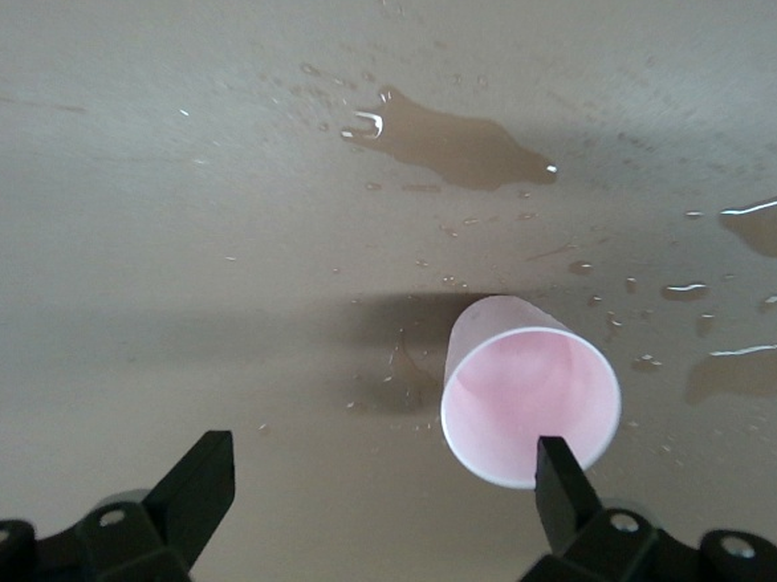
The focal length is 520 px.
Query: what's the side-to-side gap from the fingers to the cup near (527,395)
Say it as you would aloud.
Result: seven centimetres right
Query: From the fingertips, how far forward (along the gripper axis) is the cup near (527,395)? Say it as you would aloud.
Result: thirteen centimetres
